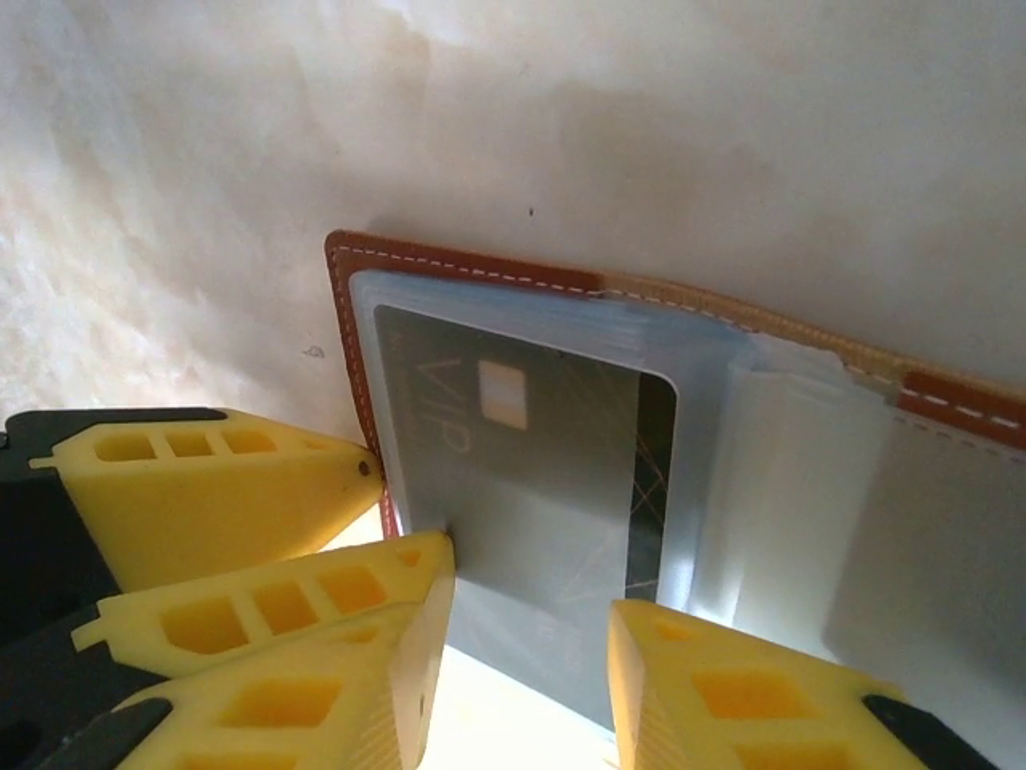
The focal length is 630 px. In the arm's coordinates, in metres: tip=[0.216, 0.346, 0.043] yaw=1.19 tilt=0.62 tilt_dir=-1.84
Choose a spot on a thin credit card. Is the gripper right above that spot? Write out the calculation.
Thin credit card: at (536, 448)
Spot straight below the gripper: (583, 552)
Offset right in the picture ≈ -0.010 m
Offset up in the picture ≈ 0.017 m
Picture right, in the arm's axes = (cos(yaw), sin(yaw)) = (cos(1.19), sin(1.19)) = (0.372, 0.928)
Picture up, in the arm's axes = (-sin(yaw), cos(yaw)) = (-0.928, 0.372)
Move = offset right × picture right + offset up × picture up = -0.010 × (0.372, 0.928) + 0.017 × (-0.928, 0.372) = (-0.019, -0.003) m
Target = tip + move = (0.216, 0.346) + (-0.019, -0.003) = (0.197, 0.343) m
Length of the move = √((-0.019)² + (-0.003)²) = 0.019 m
Lined up (within 0.02 m)? 0.019 < 0.02, so yes
